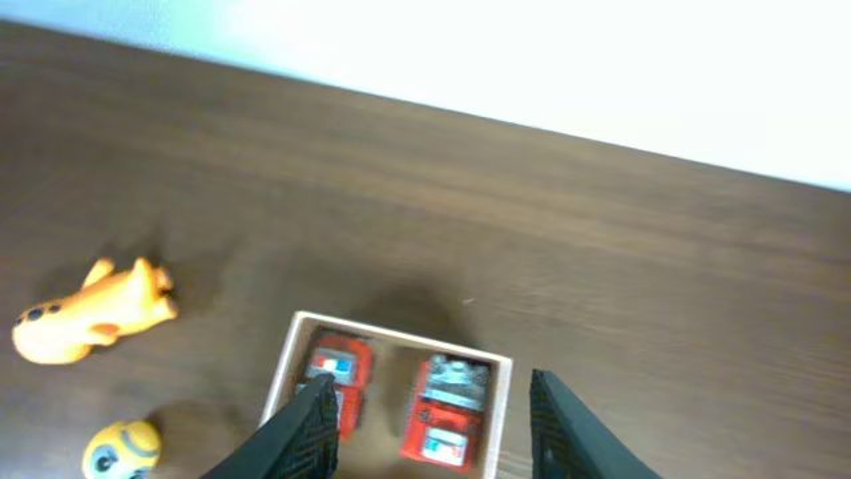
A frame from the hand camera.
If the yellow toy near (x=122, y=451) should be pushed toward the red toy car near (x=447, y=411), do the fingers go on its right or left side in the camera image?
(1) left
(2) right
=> (1)
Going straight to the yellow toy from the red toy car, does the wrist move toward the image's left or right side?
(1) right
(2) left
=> (2)
